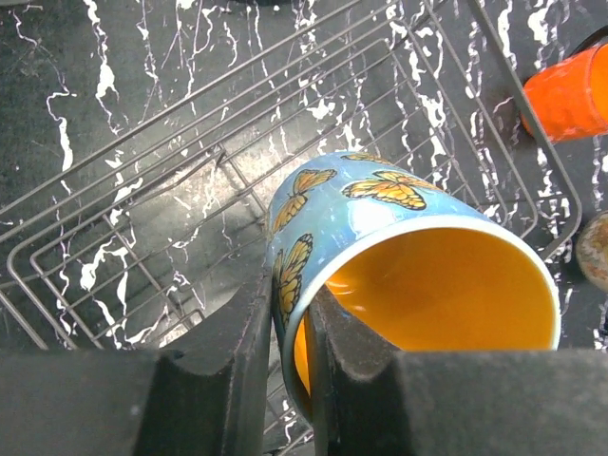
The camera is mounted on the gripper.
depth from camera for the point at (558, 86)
426 millimeters.

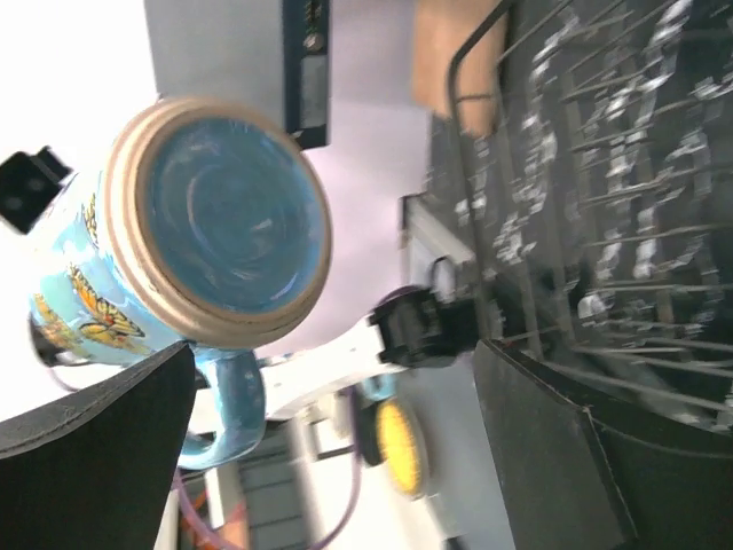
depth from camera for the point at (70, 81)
620 millimeters.

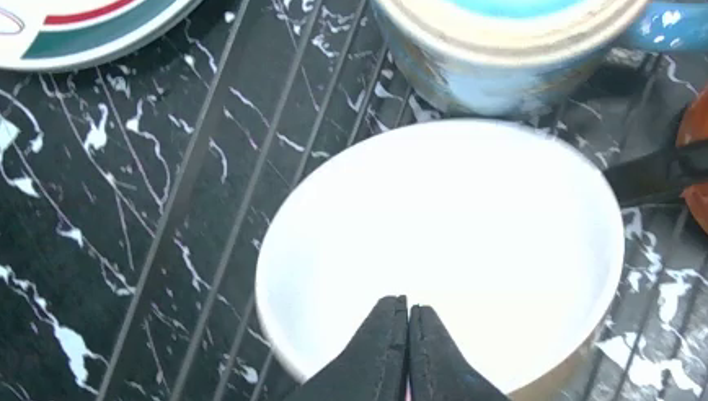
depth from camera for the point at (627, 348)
289 millimeters.

